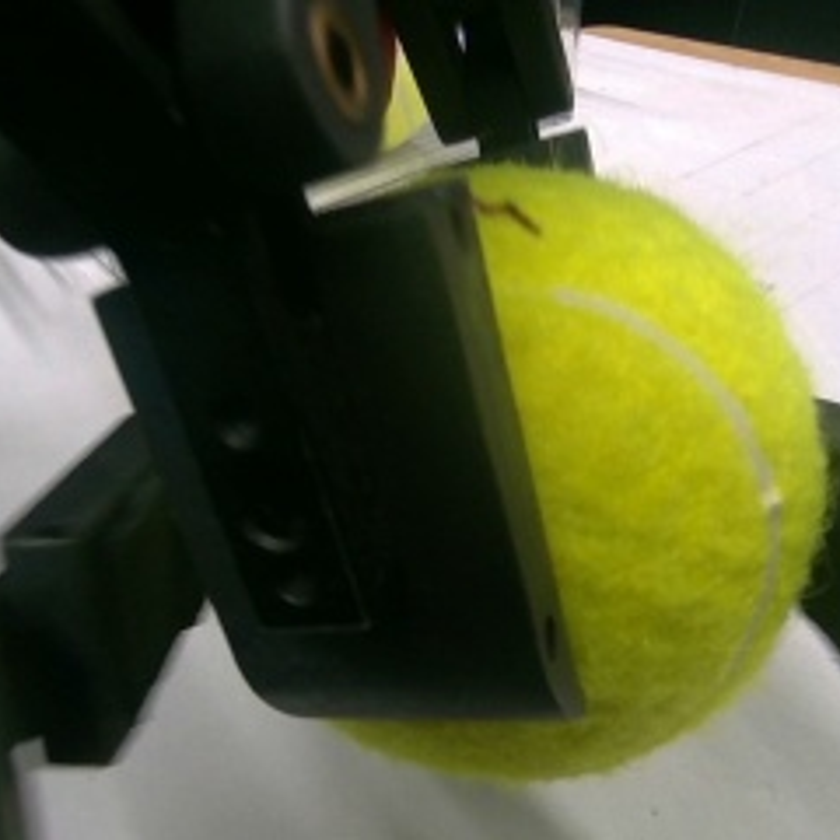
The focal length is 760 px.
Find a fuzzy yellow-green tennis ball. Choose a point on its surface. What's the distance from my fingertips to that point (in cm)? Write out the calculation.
Where the fingertips would meet: at (489, 464), depth ≈ 11.2 cm
Fuzzy yellow-green tennis ball: at (656, 365), depth ≈ 5.3 cm
Ahead = object depth − fingertip depth = 5.3 − 11.2 = -5.9 cm
Right of the fingertips ≈ 0.7 cm
Down from the fingertips ≈ -1.0 cm
Straight-line distance = √(ahead² + right² + down²) = √((-5.9)² + 0.7² + (-1.0)²) = 6.0 cm
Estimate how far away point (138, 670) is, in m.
0.069
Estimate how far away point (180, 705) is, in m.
0.151
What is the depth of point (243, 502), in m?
0.041
